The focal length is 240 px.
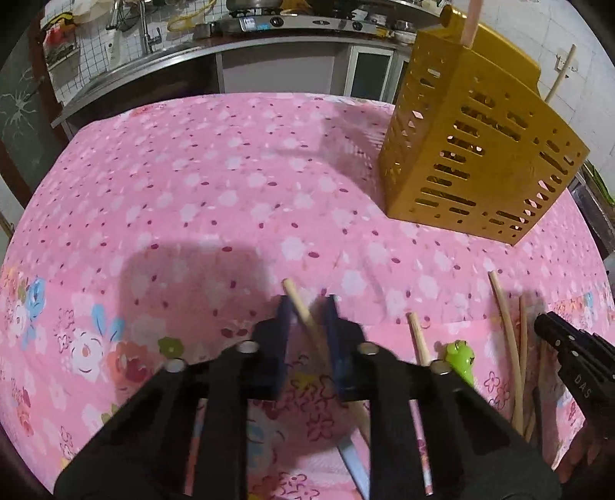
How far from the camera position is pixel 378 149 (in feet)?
0.69

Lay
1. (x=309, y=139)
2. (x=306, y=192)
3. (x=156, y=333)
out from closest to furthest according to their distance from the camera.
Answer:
(x=156, y=333) < (x=306, y=192) < (x=309, y=139)

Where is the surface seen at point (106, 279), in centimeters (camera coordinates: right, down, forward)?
(-13.6, 2.3, 11.7)

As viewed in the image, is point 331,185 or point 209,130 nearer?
point 331,185

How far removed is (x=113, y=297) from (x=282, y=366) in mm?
121

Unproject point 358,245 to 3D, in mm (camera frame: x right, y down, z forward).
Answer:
(33, 0, 150)

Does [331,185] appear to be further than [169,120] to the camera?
No

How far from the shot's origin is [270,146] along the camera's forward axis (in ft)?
0.65

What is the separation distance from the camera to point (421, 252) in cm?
15.3

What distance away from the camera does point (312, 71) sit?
0.86 m

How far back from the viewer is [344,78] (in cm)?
92.0

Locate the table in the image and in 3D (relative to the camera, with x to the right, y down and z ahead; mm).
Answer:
[231,162], at (-64, -70, 183)

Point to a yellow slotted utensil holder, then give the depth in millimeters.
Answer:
[476,154], 109 millimeters

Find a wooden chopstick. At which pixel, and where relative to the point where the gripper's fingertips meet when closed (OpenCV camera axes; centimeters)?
[298,298], offset (-0.5, -0.6, -0.2)

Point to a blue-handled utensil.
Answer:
[352, 458]

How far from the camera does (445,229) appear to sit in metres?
0.17

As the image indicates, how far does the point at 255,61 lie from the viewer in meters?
0.69

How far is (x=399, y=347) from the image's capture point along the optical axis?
0.385ft

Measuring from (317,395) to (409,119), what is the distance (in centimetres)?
17.5

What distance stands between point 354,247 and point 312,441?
0.383ft

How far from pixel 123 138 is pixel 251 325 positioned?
0.917ft
